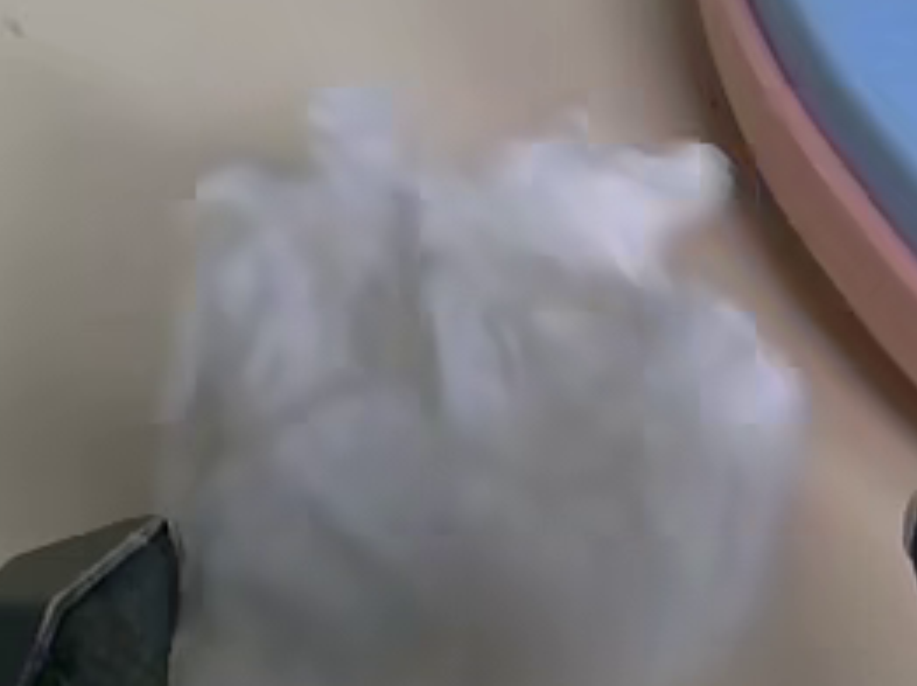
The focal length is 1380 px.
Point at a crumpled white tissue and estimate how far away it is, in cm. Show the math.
Location: (470, 463)
Edges: (167, 434), (800, 417)
Size in the image = √((800 - 167)² + (434 - 417)²) = 633 px
Actual size ≈ 5.0 cm
Depth = focal length · actual size / size in the image = 1380 · 5.0 / 633 = 10.9 cm
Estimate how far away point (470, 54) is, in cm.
17.2
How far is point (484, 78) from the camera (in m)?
0.170
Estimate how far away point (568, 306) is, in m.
0.104
